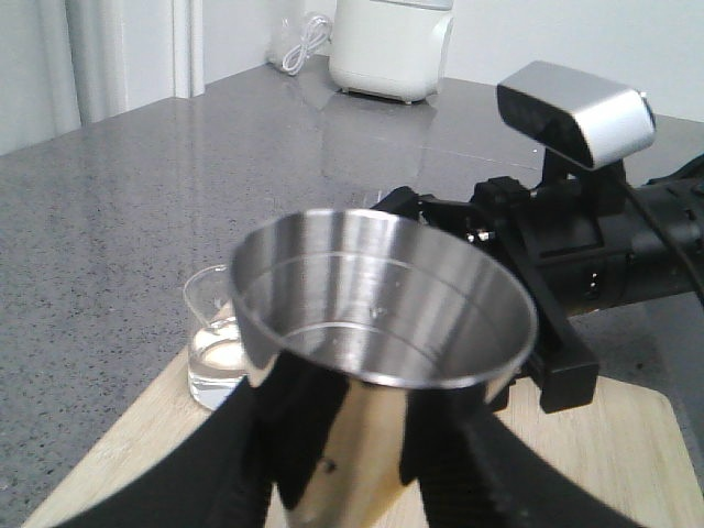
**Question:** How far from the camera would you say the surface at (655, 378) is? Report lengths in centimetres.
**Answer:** About 37.0 cm

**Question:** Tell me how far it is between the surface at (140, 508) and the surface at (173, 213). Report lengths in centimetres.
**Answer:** About 45.7 cm

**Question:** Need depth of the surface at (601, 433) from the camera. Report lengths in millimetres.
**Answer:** About 292 mm

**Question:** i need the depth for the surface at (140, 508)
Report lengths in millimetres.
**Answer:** About 63 mm

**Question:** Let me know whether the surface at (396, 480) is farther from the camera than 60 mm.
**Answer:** Yep

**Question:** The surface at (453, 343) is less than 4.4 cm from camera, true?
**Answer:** Nope

